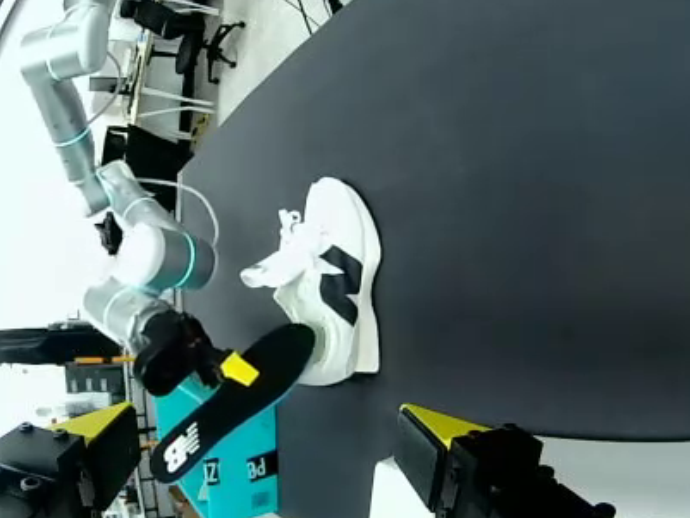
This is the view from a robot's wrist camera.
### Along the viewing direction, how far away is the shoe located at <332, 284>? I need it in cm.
Roughly 46.1 cm from the viewpoint.

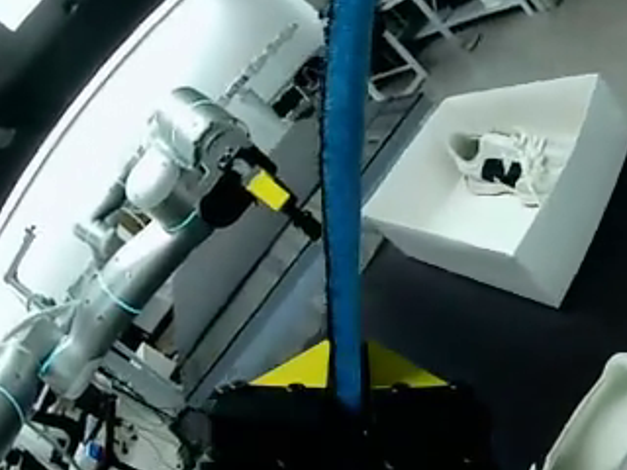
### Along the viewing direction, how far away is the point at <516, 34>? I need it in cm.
Roughly 263.0 cm from the viewpoint.

